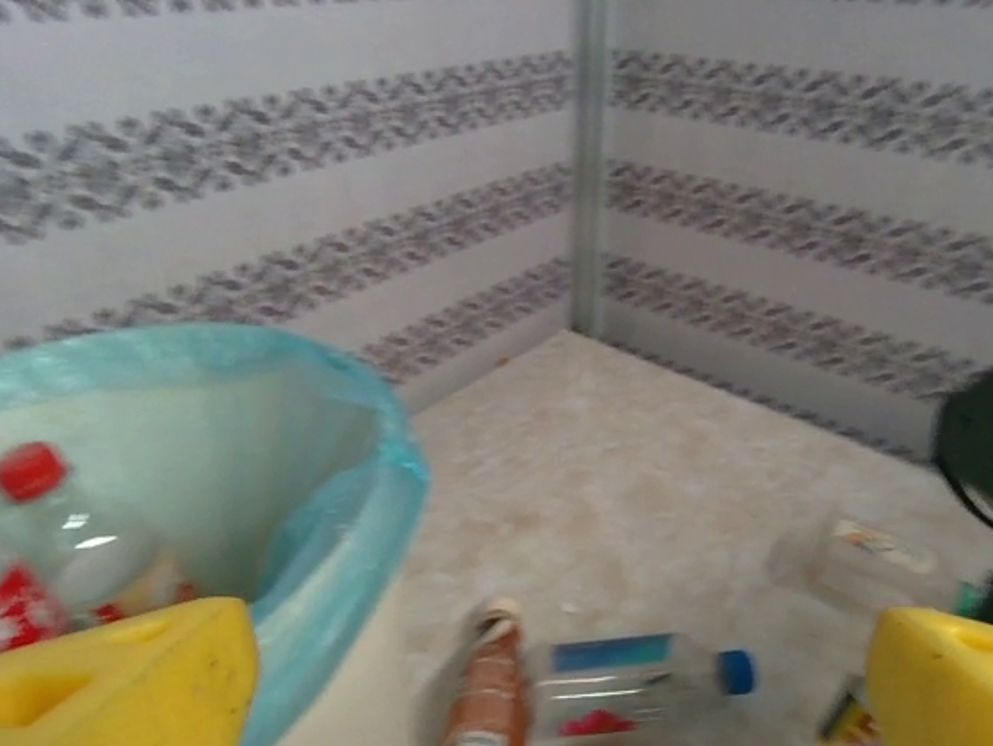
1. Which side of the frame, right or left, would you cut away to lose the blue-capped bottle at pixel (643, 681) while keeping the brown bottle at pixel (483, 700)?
Right.
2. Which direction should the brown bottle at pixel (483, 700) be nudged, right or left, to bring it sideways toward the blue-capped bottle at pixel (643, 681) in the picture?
Right.
